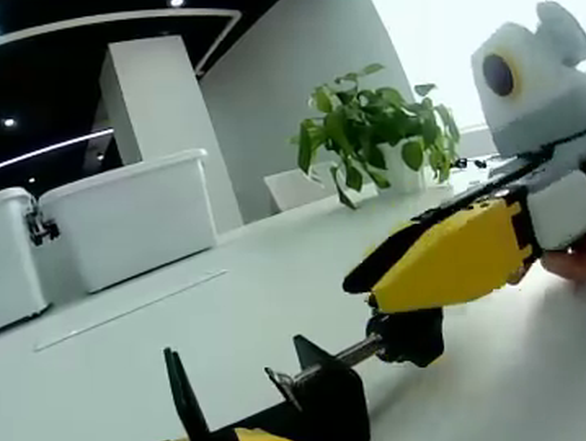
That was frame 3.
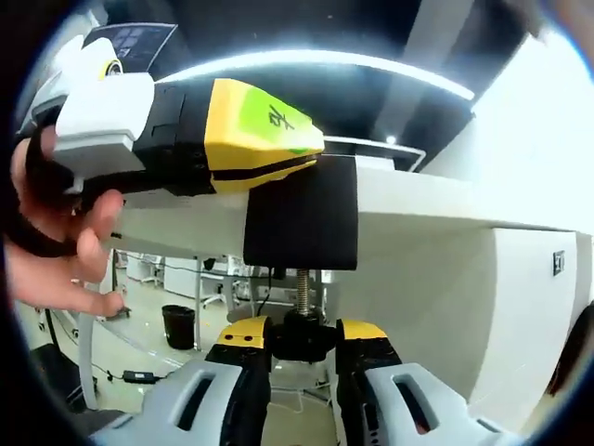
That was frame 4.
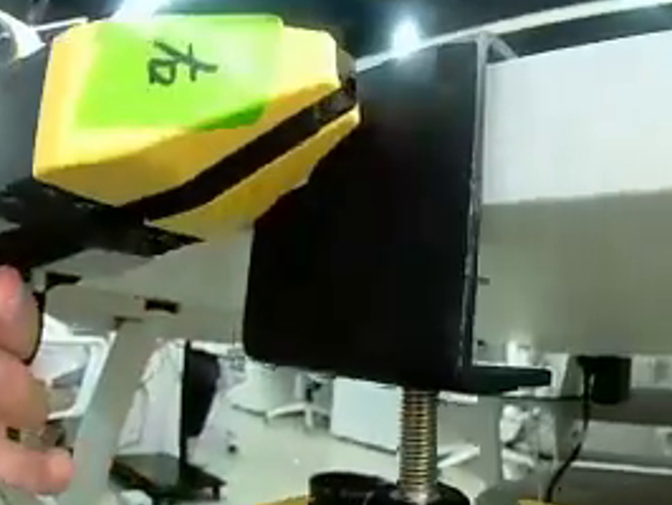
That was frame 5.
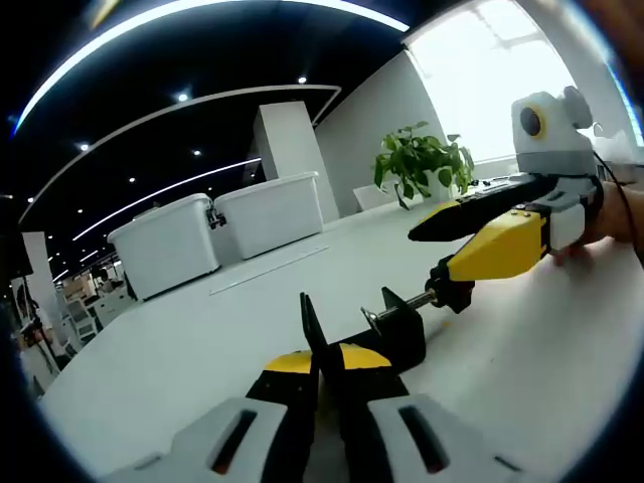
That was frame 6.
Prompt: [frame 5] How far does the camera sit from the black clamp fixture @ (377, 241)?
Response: 81 mm.

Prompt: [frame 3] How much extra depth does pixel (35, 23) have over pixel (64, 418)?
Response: 1824 mm.

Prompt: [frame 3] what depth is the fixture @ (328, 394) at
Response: 101 mm.

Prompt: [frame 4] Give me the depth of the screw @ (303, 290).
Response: 97 mm.

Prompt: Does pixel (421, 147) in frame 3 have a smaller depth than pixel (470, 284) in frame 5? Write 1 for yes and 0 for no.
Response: 0

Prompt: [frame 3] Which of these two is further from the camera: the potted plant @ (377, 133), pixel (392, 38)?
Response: Pixel (392, 38).

